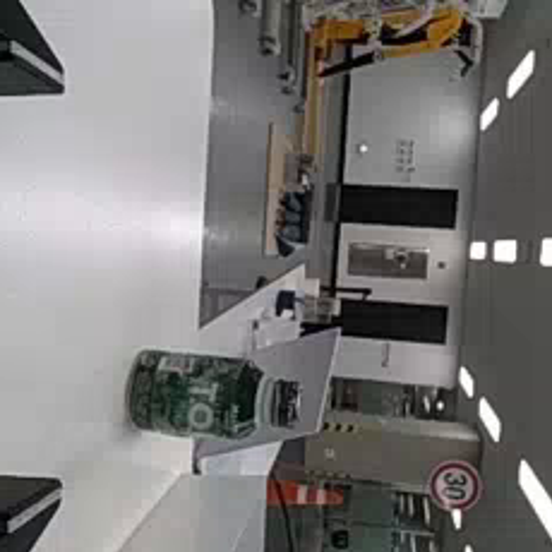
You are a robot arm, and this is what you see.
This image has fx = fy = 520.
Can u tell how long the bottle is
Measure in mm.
The physical length of the bottle comes to roughly 129 mm.

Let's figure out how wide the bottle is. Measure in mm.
The breadth of the bottle is about 59 mm.

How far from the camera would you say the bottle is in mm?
The bottle lies at roughly 388 mm from the camera.

